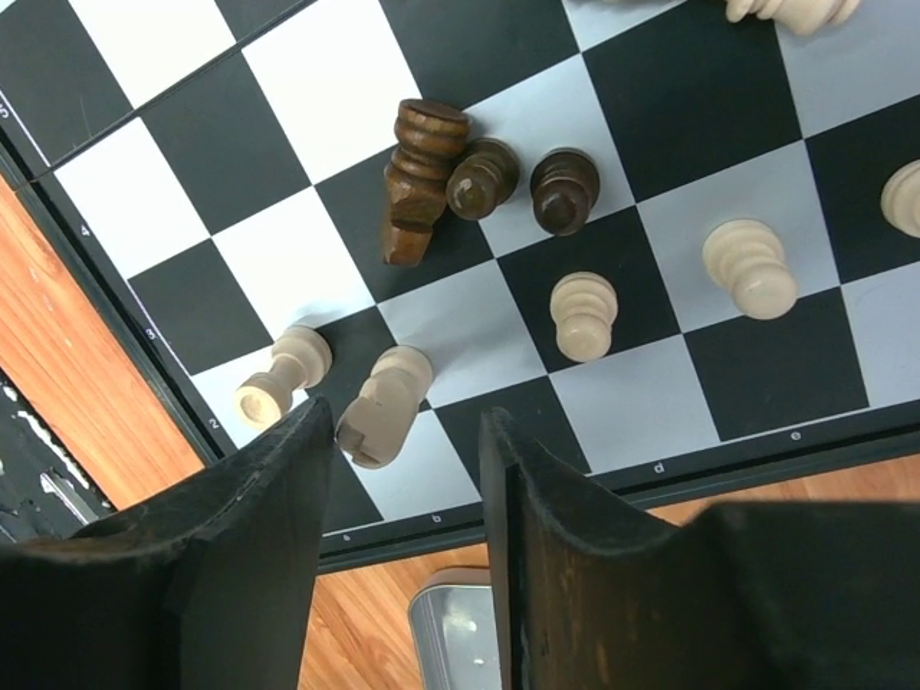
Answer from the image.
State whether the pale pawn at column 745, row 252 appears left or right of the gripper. right
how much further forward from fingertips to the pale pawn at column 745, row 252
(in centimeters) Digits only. 1.6
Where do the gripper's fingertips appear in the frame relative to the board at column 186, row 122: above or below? below
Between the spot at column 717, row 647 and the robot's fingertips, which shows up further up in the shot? the robot's fingertips
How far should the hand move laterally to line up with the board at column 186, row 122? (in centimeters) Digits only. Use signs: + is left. +5.7
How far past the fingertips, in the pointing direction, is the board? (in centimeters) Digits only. 6.3
